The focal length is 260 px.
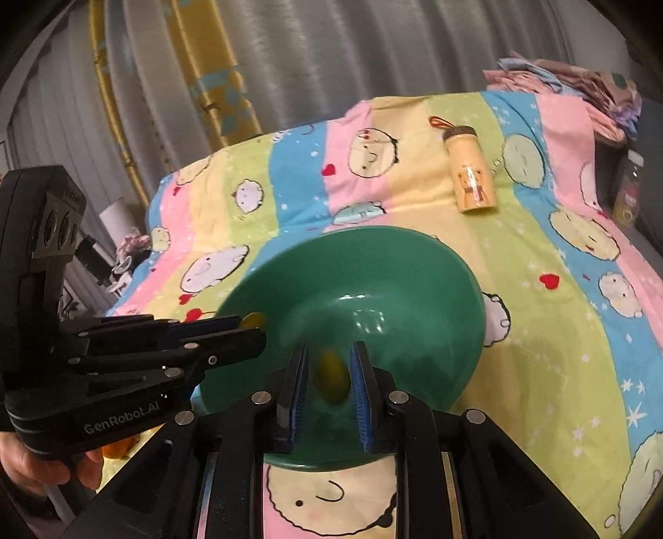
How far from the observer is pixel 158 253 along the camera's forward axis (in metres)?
0.62

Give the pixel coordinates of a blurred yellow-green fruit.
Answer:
[332, 375]

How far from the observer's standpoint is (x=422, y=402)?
0.242ft

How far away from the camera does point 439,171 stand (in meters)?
0.39

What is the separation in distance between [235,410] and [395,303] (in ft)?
0.64

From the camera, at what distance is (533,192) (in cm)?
34.4

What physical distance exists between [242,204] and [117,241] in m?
0.96

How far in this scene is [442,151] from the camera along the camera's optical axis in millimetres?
373

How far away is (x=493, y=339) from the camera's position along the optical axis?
192 millimetres

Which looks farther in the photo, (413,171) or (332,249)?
(413,171)

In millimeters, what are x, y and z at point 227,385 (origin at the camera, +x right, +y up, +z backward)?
(-79, -78, -174)

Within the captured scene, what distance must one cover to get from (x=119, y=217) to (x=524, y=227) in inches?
57.66

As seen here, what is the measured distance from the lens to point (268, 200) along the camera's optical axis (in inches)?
20.15

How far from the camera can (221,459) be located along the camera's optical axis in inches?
1.95

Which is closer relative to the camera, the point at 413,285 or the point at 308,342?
the point at 413,285

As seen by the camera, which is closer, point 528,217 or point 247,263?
point 528,217

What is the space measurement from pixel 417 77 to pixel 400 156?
0.57 metres

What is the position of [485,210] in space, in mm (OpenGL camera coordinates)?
(254, 119, -350)
